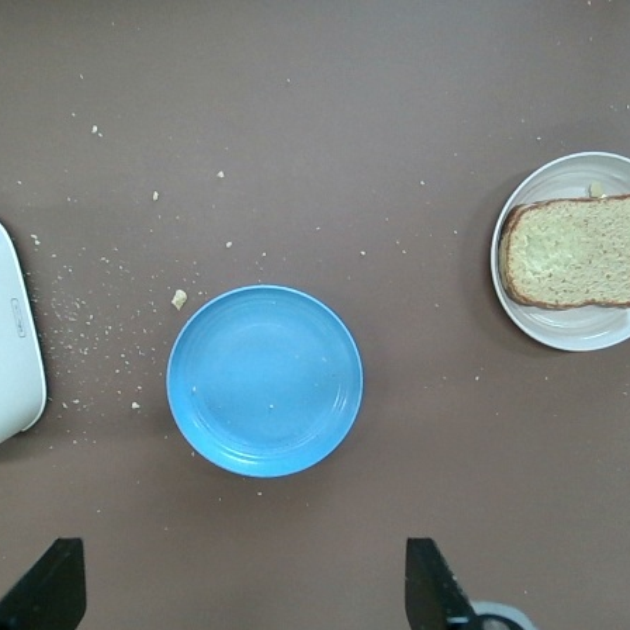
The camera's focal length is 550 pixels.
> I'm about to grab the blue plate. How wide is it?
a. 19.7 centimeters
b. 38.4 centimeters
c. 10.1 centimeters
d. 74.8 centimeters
a. 19.7 centimeters
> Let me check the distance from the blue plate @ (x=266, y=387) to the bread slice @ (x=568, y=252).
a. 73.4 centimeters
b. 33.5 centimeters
b. 33.5 centimeters
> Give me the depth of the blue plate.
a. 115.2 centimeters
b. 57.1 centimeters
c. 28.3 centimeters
b. 57.1 centimeters
